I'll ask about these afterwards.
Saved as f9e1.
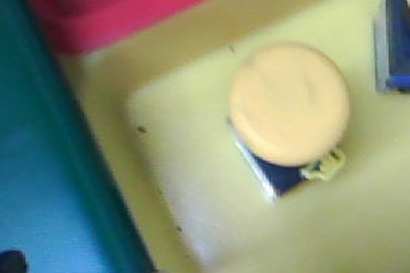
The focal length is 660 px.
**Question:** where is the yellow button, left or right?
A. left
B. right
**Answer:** B

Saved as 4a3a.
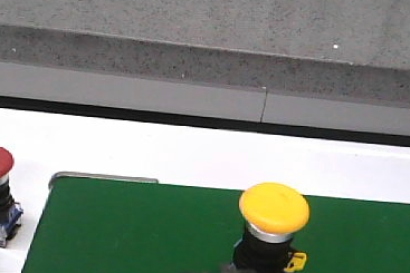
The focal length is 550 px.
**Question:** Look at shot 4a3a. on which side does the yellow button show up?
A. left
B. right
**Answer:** B

